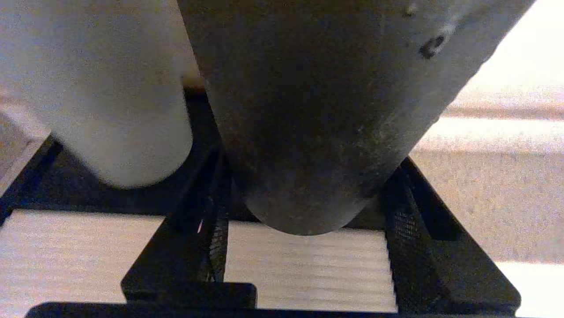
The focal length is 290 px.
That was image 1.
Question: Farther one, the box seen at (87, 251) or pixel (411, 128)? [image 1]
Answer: The box seen at (87, 251) sits farther back.

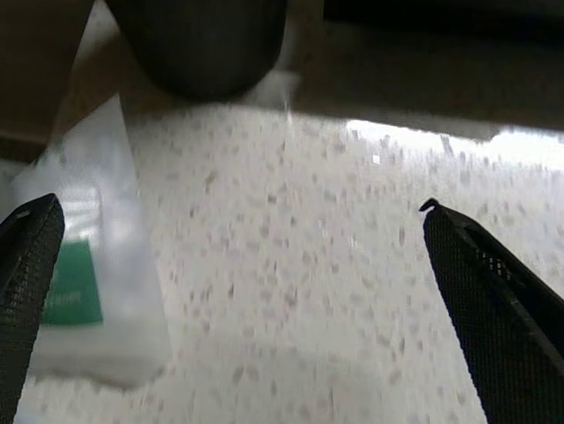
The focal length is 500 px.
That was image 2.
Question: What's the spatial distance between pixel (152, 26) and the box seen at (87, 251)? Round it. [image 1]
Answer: approx 5 inches

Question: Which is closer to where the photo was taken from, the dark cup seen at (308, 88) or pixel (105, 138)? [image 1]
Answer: It's the dark cup seen at (308, 88).

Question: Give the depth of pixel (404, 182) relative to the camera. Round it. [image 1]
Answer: Looks like 5 inches.

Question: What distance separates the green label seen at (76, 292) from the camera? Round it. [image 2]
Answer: Maybe 6 inches.

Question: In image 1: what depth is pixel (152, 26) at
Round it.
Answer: Approximately 4 inches.

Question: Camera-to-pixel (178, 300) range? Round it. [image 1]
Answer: 3 inches.

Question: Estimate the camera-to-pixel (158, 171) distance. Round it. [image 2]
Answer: Approximately 7 inches.

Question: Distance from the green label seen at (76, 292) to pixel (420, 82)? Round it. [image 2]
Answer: Just about 6 inches.

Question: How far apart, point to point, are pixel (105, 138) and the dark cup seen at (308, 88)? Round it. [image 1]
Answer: Around 4 inches, point to point.

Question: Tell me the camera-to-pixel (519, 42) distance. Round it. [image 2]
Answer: Depth: 8 inches.

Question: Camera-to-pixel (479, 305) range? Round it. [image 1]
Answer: It's roughly 3 inches from the lens.

